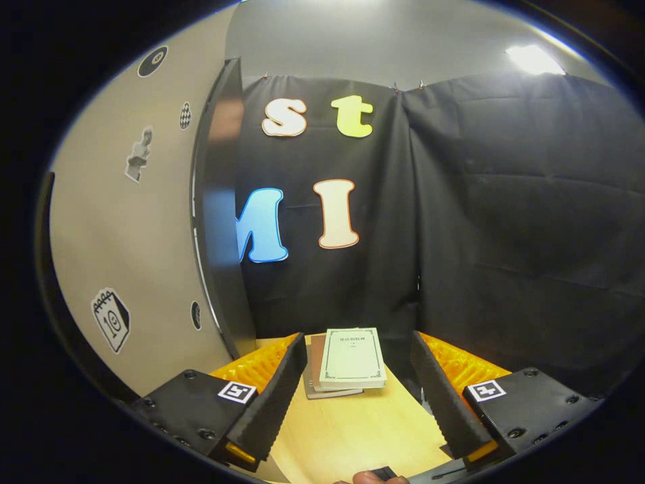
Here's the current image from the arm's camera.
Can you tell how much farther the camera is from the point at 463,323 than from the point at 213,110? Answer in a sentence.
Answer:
The point at 463,323 sits 373 mm further back.
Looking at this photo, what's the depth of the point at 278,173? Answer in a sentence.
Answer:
The point at 278,173 sits about 791 mm away.
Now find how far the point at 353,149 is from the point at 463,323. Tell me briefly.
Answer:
Around 948 mm, point to point.
